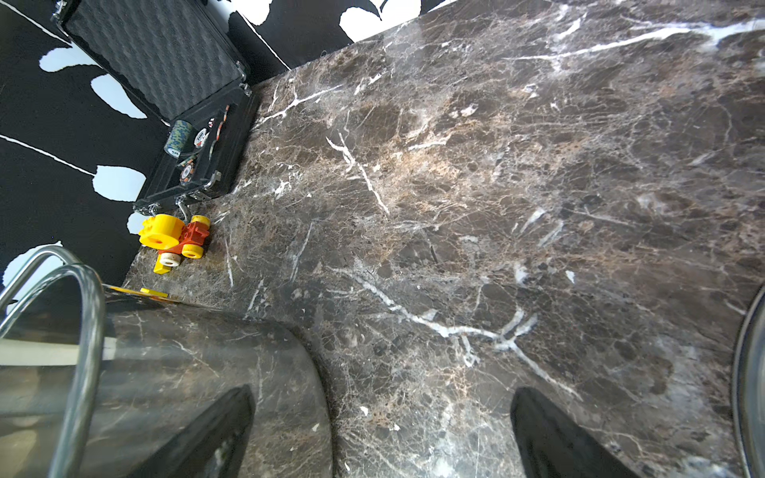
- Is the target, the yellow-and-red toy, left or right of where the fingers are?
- left
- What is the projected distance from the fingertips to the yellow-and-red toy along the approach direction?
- around 30.4 cm
